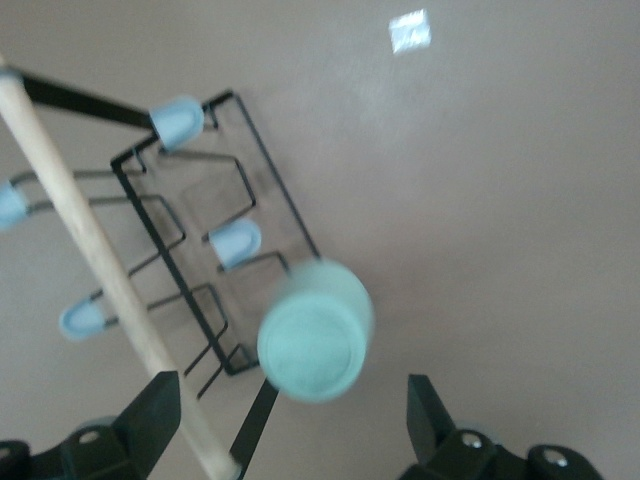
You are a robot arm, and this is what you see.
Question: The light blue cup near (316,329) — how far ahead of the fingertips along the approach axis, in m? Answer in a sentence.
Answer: The light blue cup near (316,329) lies ahead of the gripper tips, along the gripper axis, by 0.057 m.

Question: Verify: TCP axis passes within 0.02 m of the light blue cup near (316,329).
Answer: yes

